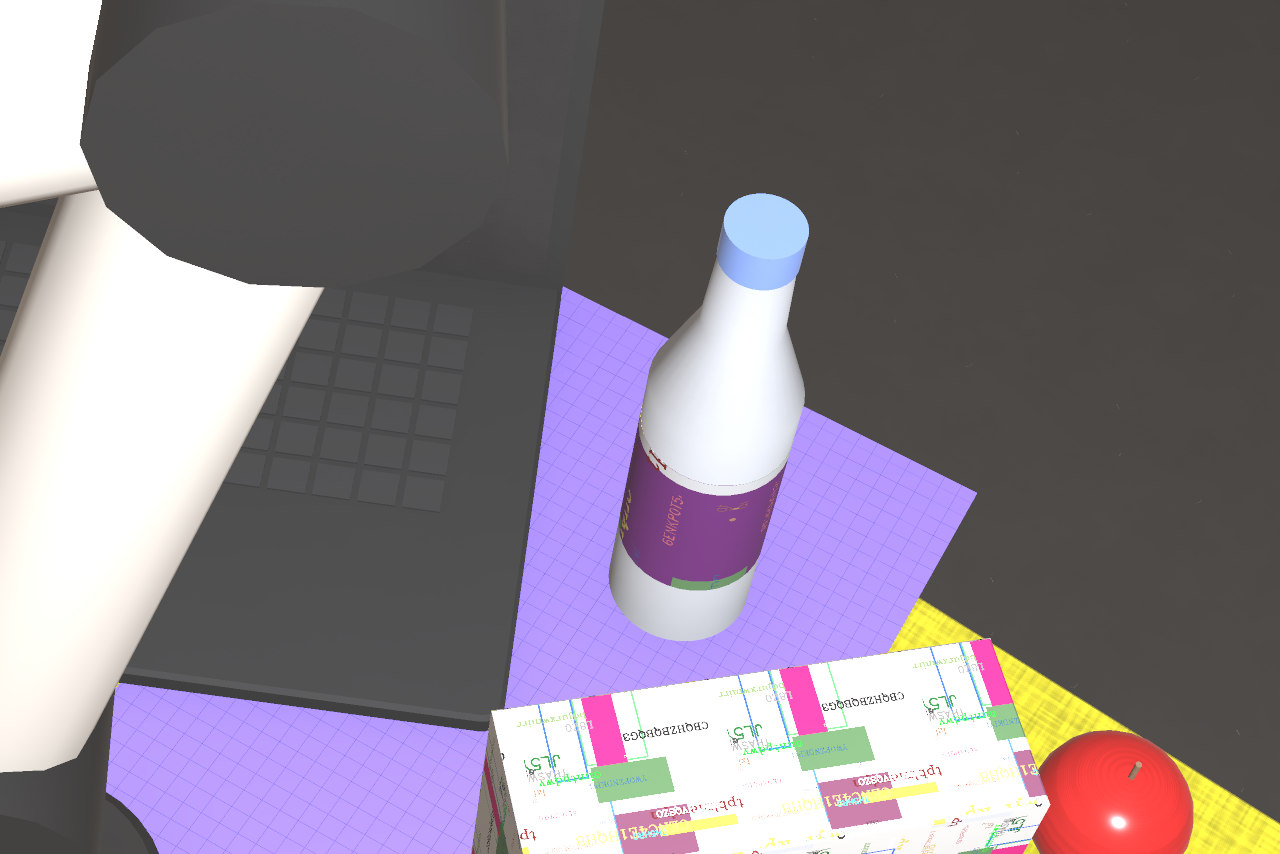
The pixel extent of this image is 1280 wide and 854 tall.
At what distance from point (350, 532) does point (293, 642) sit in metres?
0.058

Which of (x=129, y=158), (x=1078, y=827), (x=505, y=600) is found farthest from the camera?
(x=505, y=600)

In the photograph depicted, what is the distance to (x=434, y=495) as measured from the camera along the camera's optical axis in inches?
39.81

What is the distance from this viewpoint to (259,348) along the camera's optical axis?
560 mm

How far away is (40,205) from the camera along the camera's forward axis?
107.1cm

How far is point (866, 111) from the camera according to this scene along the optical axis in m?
2.084

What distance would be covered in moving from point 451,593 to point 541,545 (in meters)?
0.052

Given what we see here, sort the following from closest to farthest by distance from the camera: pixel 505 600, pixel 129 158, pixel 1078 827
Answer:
1. pixel 129 158
2. pixel 1078 827
3. pixel 505 600

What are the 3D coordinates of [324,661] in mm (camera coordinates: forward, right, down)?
(959, -126, 94)

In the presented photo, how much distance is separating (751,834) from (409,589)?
302 mm

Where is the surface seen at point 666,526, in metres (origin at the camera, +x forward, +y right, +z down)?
(0.937, 0.010, 0.039)

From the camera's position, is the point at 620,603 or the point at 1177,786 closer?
the point at 1177,786

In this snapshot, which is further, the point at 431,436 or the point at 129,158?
the point at 431,436

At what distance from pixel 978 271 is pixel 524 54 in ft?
3.461

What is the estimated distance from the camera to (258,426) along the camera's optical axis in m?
1.021

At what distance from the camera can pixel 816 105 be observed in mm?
2081

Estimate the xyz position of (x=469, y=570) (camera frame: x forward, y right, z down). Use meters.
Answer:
(0.993, -0.071, 0.060)

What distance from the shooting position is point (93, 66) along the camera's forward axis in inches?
18.67

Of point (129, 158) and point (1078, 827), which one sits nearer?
point (129, 158)

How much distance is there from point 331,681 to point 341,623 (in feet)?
0.089

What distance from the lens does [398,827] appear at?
93.4 cm

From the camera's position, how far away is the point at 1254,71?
217.2 cm

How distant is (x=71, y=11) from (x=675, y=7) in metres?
1.678
